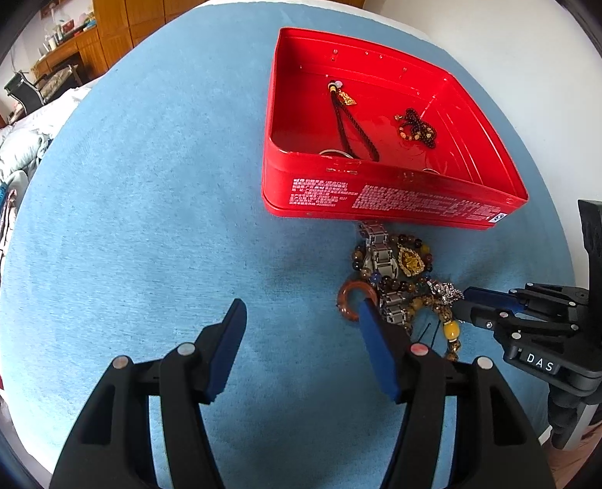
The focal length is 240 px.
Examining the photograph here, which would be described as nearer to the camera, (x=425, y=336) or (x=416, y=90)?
(x=425, y=336)

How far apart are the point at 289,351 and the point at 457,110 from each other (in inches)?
13.81

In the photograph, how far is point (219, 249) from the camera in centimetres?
15.5

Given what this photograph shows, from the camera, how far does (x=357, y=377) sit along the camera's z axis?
0.14 meters

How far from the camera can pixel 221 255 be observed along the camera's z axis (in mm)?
153

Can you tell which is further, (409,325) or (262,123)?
(262,123)

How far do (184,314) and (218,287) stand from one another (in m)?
0.03

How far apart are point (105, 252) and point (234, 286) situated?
11.1cm

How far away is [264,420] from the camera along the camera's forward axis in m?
0.12

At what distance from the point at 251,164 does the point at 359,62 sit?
21.5 centimetres

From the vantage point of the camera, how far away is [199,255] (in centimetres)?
15.1

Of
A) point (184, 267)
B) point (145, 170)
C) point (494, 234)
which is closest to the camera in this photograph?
point (184, 267)

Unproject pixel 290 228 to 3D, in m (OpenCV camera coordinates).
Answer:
(-0.007, -0.011, 0.168)

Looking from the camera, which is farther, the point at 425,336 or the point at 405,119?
the point at 405,119

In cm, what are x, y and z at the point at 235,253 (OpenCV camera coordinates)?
(-4.4, 0.6, 15.6)

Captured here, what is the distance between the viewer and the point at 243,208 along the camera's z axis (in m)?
0.17

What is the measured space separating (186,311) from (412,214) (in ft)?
0.58

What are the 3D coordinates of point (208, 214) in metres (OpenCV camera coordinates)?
(-0.067, -0.021, 0.163)

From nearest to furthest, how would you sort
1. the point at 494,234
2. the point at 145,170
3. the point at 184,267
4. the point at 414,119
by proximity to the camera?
the point at 184,267 < the point at 145,170 < the point at 494,234 < the point at 414,119

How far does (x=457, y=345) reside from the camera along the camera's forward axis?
144mm

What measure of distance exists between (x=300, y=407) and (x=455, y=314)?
0.14m

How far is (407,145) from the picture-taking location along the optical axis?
230 mm

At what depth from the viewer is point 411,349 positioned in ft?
0.24
